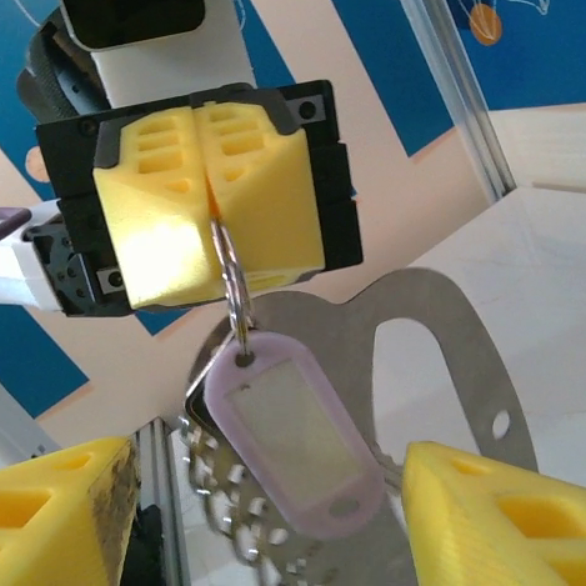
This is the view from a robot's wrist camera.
**How far off is the small lilac key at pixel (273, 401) from whoever took this picture? A rough figure will do.**
Approximately 9 cm.

